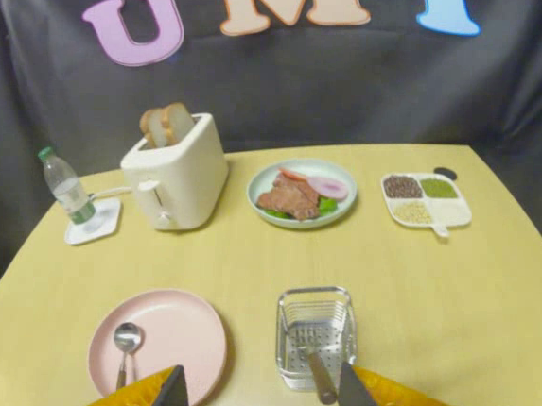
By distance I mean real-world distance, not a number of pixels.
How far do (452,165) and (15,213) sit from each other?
1324mm

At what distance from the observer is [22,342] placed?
0.377m

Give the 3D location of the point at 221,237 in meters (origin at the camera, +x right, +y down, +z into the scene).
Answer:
(-0.088, 0.070, 0.548)

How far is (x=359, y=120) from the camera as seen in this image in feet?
2.513

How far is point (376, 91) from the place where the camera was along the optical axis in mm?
701

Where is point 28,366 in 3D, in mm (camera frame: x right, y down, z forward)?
(-421, 296, 332)

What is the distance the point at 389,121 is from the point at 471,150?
247 mm

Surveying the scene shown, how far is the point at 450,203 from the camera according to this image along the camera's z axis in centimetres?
51.1

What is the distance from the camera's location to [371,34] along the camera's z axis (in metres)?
0.603

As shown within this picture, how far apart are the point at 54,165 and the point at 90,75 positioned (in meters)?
0.418

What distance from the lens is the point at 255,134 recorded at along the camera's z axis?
83.4 centimetres

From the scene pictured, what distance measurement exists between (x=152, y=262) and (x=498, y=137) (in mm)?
932

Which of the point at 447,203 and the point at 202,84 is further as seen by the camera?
the point at 202,84

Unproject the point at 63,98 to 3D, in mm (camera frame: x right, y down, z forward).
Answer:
(-634, -410, 761)

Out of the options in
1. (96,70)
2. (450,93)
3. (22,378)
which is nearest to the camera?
(22,378)

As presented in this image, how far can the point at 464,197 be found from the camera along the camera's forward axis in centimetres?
54.6

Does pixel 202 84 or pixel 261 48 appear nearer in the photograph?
pixel 261 48

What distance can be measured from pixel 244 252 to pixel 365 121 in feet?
1.699

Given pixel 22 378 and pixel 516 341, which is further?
pixel 22 378

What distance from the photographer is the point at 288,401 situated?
0.288 metres

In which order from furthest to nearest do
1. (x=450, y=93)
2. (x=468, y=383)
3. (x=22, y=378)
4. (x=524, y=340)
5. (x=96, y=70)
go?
(x=96, y=70) → (x=450, y=93) → (x=22, y=378) → (x=524, y=340) → (x=468, y=383)

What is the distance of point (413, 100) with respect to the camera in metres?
0.691

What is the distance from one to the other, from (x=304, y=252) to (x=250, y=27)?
61.0 cm
